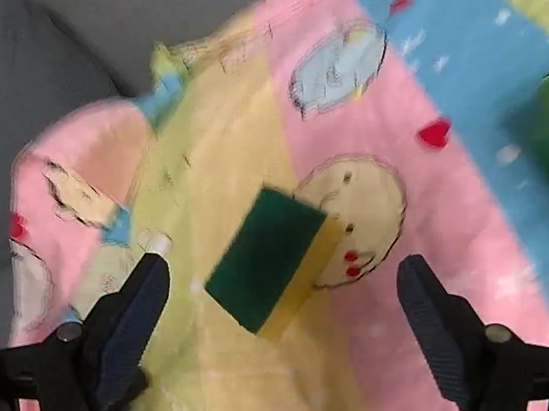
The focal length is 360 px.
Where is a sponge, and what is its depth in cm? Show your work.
Pixel: (271, 262)
Edge pixels: (238, 323), (309, 202)
Size in the image = √((309 − 238)² + (323 − 202)²) = 140 px
Physical size ≈ 8.8 cm
Depth = focal length × physical size / size in the image = 360 × 8.8 / 140 = 22.6 cm
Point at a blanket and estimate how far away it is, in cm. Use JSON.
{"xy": [430, 74], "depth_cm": 25.1}
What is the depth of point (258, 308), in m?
0.206
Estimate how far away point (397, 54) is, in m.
0.279
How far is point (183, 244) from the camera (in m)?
0.311
